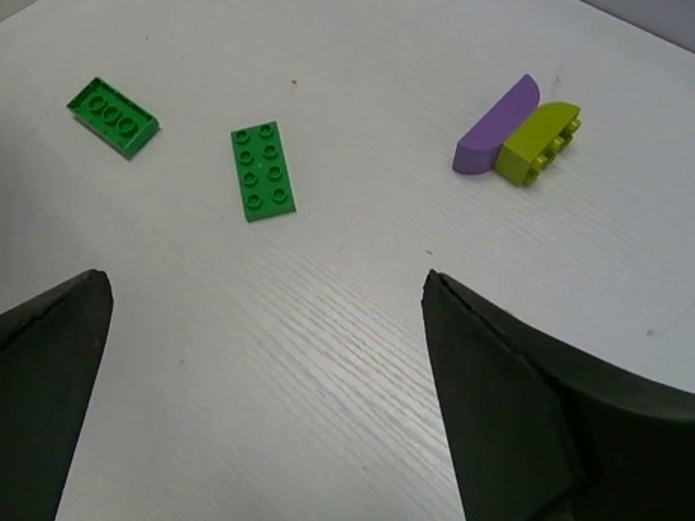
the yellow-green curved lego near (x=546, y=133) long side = 0.055 m
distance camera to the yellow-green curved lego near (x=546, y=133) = 0.333 m
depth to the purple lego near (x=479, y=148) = 0.336 m
